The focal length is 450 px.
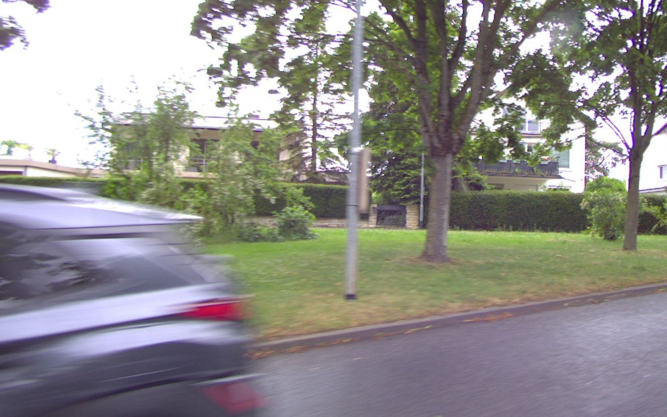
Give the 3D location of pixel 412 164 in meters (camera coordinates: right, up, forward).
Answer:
(4.04, 2.17, 22.46)

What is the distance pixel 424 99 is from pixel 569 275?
441cm

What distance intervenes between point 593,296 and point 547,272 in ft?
3.85

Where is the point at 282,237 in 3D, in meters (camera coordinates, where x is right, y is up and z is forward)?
(-0.23, -0.13, 2.05)

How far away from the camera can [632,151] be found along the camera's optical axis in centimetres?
1253

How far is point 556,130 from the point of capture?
1360 centimetres

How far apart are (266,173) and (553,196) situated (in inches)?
597

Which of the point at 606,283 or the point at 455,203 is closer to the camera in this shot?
the point at 606,283

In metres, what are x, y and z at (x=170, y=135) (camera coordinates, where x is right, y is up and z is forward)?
(-5.26, 2.26, 14.74)

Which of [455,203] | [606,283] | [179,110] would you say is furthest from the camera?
[455,203]

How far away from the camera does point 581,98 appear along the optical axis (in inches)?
486

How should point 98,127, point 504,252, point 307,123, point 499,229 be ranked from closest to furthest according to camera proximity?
point 504,252
point 98,127
point 499,229
point 307,123

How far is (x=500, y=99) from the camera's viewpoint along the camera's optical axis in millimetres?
12185

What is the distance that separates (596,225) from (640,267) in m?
8.82

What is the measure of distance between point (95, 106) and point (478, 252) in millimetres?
11735

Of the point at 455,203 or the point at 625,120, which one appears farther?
the point at 455,203

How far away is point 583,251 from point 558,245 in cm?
156

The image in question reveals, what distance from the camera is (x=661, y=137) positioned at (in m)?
39.3

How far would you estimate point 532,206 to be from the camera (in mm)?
21734

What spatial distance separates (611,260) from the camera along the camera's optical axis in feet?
31.0

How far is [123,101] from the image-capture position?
14994 mm

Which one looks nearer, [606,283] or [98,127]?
[606,283]

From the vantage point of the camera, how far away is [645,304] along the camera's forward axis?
6.42 metres
